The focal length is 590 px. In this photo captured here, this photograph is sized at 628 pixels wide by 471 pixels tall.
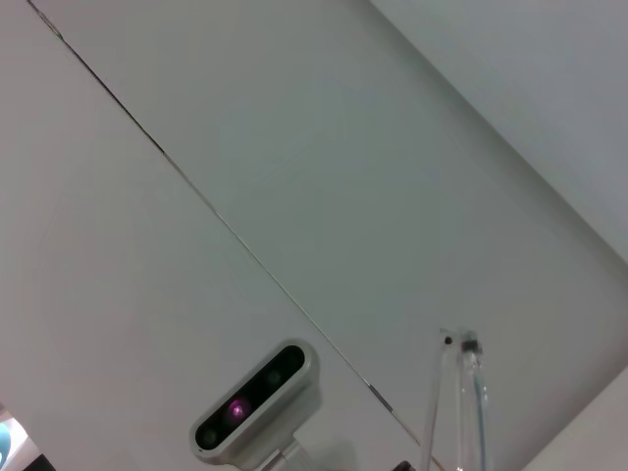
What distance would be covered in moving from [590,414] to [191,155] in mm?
589

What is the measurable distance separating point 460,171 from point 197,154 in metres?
0.333

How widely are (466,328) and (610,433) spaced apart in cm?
19.6

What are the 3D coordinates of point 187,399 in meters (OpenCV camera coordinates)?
(-0.162, 0.199, 0.730)

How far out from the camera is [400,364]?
2.422 feet

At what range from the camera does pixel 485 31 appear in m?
0.638

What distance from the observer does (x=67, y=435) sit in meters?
0.728

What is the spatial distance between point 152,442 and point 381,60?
55.3 centimetres

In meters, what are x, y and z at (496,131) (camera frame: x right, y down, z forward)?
(0.224, -0.134, 0.763)

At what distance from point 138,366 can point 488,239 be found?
462 millimetres

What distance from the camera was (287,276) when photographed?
29.18 inches

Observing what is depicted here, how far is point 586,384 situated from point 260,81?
1.824 feet

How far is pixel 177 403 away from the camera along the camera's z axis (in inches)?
28.74

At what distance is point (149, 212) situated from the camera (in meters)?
0.740

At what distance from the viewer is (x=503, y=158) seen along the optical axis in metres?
0.761

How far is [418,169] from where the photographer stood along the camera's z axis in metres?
0.756

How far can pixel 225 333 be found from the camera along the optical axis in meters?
0.735

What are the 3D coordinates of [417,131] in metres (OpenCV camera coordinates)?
(0.124, -0.134, 0.759)
